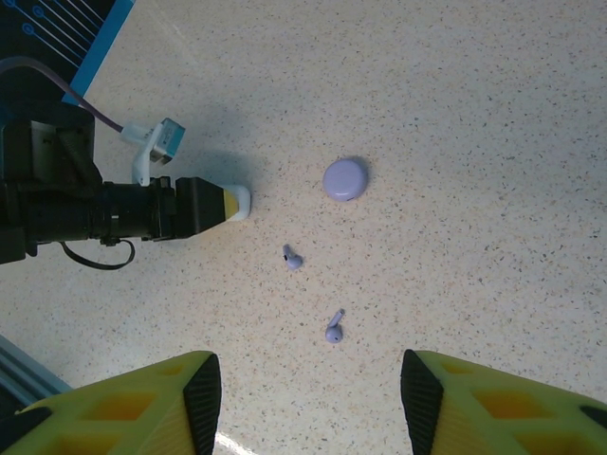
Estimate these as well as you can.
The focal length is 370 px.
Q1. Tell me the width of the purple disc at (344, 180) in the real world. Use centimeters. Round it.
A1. Approx. 5 cm.

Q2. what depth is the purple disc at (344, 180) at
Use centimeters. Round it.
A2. Approx. 41 cm.

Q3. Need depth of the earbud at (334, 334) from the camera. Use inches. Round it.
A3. Approx. 15 in.

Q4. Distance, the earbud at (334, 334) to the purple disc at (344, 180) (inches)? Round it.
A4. Approx. 6 in.

